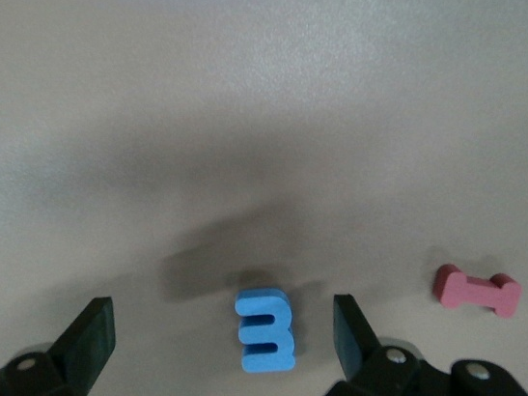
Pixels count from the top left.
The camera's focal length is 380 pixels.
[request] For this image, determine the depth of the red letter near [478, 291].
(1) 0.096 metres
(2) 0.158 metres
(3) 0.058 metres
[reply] (2) 0.158 metres
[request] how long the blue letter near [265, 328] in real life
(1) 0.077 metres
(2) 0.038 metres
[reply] (2) 0.038 metres
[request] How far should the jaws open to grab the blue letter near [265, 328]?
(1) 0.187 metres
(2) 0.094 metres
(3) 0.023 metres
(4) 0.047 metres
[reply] (3) 0.023 metres
